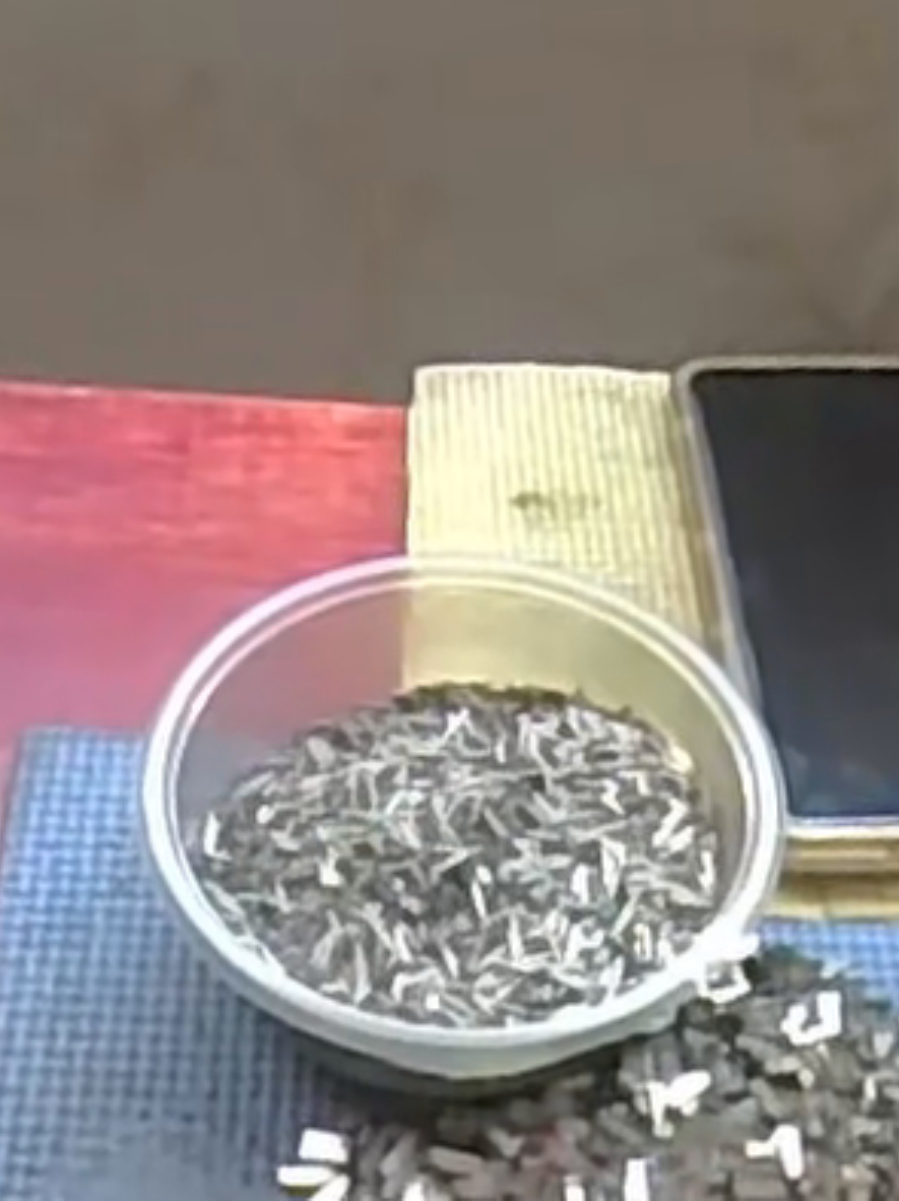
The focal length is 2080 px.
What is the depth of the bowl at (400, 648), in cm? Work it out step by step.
Edges: (138, 810), (782, 810)
Actual size ≈ 12.2 cm
Size in pixels = 782 - 138 = 644 px
Distance = focal length × actual size / size in pixels = 2080 × 12.2 / 644 = 39.4 cm
